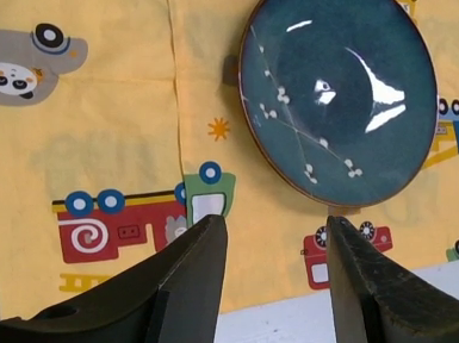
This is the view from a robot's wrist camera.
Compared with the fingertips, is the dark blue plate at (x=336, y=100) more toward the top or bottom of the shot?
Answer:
top
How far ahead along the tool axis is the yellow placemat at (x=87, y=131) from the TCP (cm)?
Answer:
15.2
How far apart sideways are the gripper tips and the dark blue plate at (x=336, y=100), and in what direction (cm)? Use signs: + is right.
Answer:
4.8
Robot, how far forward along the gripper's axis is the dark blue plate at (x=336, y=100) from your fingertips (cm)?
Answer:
24.2
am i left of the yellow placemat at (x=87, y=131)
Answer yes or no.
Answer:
no
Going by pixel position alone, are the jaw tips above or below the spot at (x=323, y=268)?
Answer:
above
